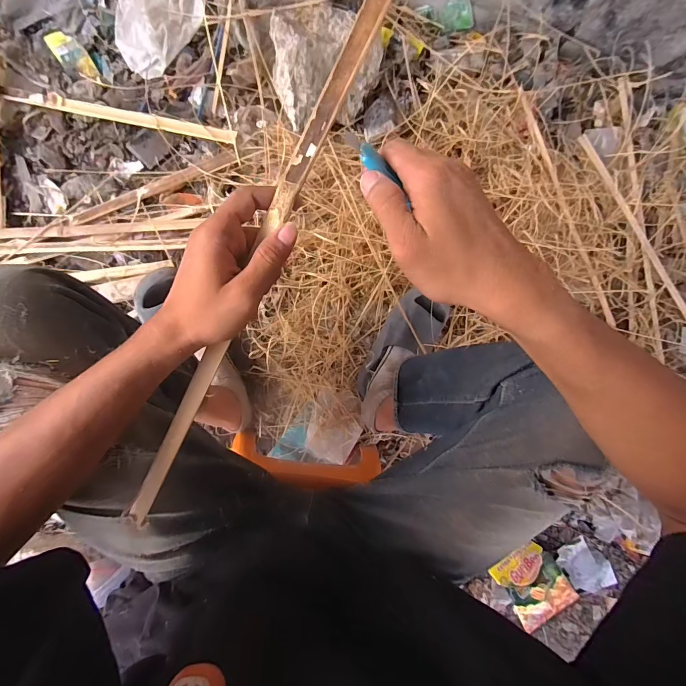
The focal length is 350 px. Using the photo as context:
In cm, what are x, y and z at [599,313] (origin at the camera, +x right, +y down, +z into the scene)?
(60.9, -7.0, 83.9)

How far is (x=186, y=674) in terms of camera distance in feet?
0.82

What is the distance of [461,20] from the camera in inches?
31.00

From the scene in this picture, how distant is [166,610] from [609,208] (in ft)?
3.62

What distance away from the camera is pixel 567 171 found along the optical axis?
813 millimetres

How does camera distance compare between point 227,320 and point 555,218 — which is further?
point 555,218

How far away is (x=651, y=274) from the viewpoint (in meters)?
0.83

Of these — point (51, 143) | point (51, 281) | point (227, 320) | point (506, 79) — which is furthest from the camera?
point (506, 79)

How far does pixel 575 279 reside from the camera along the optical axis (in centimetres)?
82.0

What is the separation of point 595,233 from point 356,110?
1.989 feet

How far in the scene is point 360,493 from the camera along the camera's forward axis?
489mm

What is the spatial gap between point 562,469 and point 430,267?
23.3cm

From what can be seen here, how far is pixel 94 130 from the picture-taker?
2.279 feet

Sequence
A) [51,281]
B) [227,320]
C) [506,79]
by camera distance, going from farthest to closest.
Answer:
[506,79] > [51,281] > [227,320]

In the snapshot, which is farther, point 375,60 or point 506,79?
point 506,79

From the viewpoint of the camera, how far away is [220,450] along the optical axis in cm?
44.3

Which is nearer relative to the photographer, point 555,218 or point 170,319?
point 170,319

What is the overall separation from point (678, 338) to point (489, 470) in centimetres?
83.6

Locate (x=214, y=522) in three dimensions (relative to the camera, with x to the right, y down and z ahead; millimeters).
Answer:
(-154, 214, 424)

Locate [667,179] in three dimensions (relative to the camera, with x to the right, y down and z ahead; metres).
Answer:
(0.766, -0.385, 0.836)

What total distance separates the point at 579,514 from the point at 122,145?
4.203 feet

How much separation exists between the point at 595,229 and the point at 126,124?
1.03 metres

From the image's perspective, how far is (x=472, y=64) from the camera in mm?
787
